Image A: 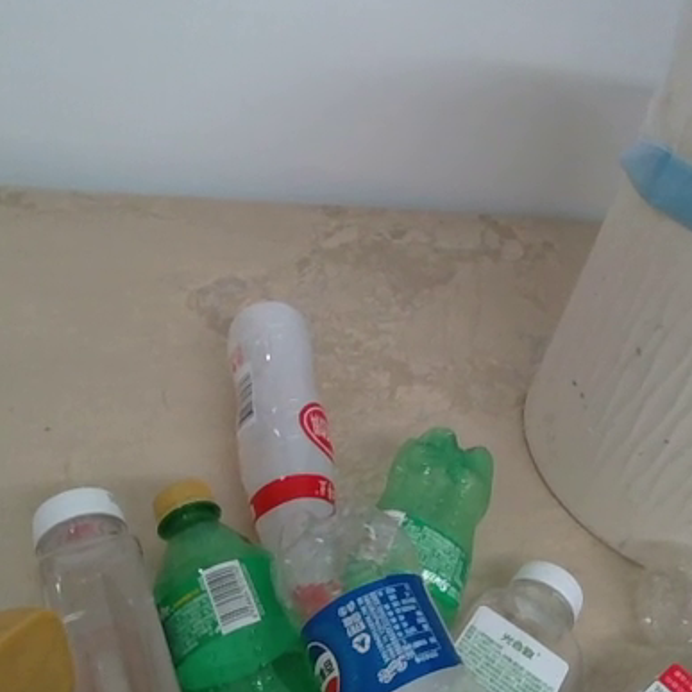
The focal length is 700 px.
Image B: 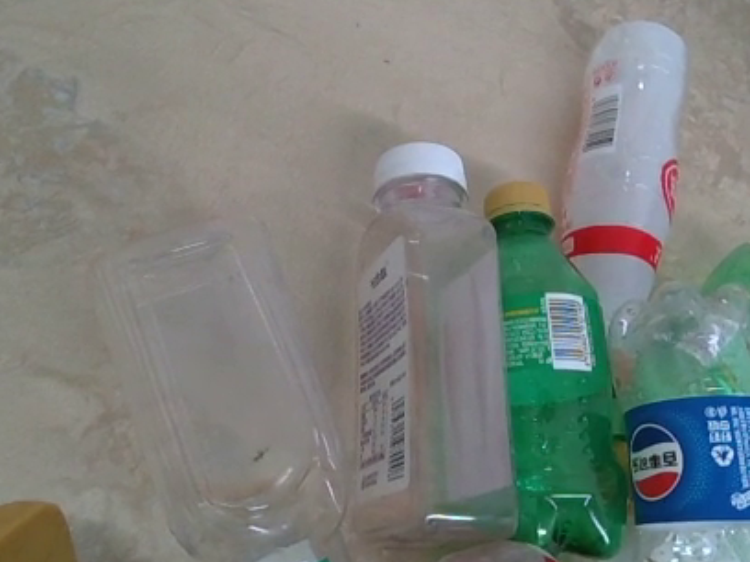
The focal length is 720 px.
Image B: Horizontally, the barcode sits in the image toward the right.
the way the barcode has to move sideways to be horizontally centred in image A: right.
